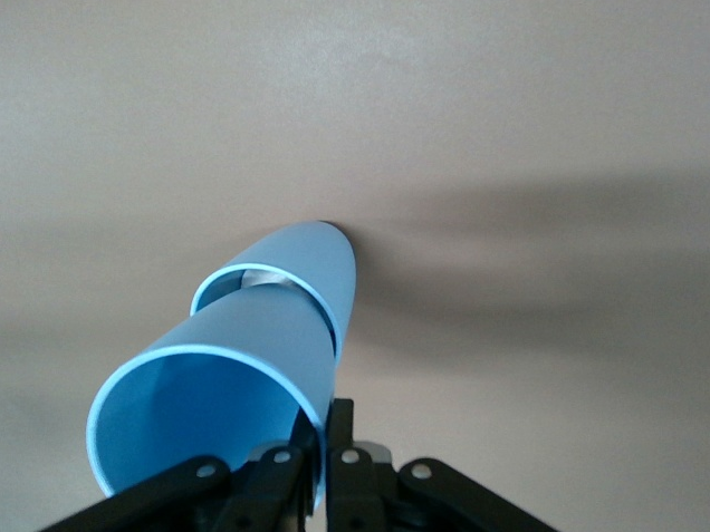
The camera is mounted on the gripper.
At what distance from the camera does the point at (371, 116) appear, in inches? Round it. Roughly 11 inches.
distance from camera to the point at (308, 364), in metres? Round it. 0.15 metres, roughly.
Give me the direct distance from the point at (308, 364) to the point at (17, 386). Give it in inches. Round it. About 17 inches, straight-line.
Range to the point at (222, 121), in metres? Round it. Close to 0.29 metres.
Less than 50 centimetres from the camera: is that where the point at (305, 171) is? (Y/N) Y.
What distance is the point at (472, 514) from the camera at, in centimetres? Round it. I'd estimate 9 centimetres.
